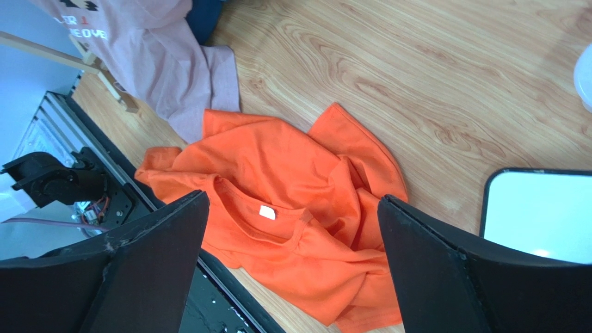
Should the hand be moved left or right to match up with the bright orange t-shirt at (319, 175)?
Right
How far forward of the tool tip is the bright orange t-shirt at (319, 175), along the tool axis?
7 inches
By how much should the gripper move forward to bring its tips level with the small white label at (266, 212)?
6 inches
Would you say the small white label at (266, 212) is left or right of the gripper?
Left
